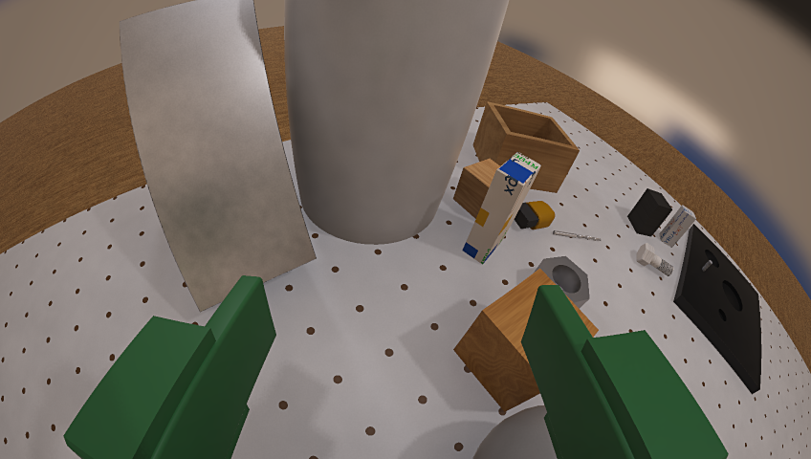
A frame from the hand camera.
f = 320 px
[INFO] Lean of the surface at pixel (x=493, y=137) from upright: 0°
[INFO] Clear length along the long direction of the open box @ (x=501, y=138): 70 millimetres
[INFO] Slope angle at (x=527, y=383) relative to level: 90°
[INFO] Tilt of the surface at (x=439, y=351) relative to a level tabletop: 0°
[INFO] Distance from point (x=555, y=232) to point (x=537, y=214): 28 millimetres
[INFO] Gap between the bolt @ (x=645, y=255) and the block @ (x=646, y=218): 34 millimetres
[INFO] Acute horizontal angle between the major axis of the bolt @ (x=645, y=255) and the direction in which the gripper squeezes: 31°
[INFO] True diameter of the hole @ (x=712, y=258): 31 millimetres
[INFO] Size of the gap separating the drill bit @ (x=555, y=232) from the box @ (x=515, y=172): 56 millimetres
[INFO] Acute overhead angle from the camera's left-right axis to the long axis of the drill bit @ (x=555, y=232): 1°
